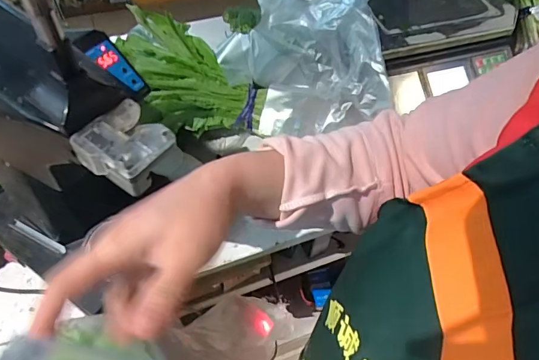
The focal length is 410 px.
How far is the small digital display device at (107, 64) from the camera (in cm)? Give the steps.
Opposite edges: (76, 32), (138, 99)
True size ≈ 9.9 cm
Size in the image = √((138 - 76)² + (99 - 32)²) = 91 px
Depth = focal length × true size / size in the image = 410 × 9.9 / 91 = 44.6 cm
